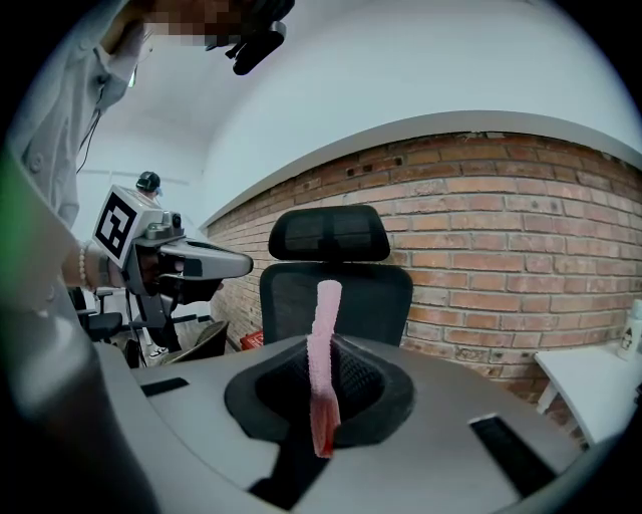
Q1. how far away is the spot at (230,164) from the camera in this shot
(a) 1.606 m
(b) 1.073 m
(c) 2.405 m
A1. (b)

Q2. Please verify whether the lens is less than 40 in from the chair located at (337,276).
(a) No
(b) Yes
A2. (b)

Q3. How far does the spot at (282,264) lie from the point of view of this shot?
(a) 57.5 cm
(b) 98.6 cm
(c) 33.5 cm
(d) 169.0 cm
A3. (a)

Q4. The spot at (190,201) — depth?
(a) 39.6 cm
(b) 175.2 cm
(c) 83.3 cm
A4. (b)

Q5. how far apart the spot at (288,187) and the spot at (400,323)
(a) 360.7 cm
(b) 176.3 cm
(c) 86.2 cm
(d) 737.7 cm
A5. (c)

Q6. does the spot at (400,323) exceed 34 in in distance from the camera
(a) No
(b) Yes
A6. (a)

